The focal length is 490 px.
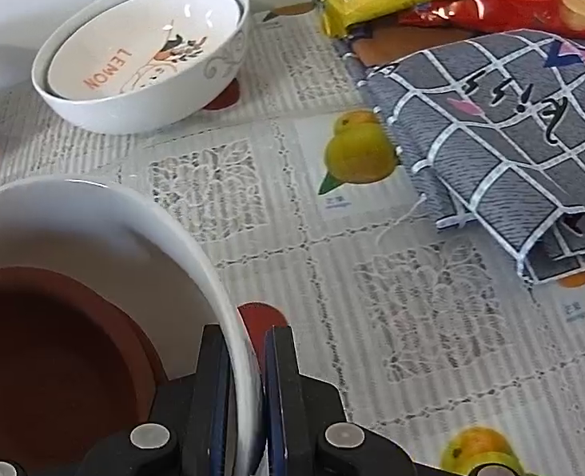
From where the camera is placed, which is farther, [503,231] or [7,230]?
[503,231]

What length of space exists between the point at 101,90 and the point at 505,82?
34.3 centimetres

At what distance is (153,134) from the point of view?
0.390 m

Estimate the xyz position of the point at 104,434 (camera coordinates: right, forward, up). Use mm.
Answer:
(-47, 113, -51)

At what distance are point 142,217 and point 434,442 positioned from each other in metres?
0.197

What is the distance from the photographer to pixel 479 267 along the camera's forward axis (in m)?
0.284

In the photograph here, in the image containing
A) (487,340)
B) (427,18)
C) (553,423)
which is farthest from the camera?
(427,18)

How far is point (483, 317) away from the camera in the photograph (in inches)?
10.61

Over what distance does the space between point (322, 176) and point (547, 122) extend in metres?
0.168

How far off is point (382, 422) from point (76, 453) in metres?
0.174

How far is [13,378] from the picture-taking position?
116 millimetres

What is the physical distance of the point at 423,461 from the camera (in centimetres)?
23.0

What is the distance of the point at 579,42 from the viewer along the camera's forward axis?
34.7 centimetres

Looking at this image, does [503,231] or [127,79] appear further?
[127,79]

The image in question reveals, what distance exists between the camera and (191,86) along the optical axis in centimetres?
33.6

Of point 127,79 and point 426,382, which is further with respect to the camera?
point 127,79

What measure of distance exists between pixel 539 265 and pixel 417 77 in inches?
5.91

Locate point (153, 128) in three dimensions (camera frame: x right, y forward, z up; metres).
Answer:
(-0.107, 0.367, 0.085)

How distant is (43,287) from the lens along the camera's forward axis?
11.1 centimetres

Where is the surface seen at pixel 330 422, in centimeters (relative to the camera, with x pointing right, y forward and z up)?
(0.8, 8.8, -3.5)

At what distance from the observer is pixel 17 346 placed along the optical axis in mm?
117

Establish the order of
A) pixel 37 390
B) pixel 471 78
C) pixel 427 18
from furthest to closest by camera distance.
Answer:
pixel 427 18 → pixel 471 78 → pixel 37 390

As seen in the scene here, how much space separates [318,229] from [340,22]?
201 millimetres
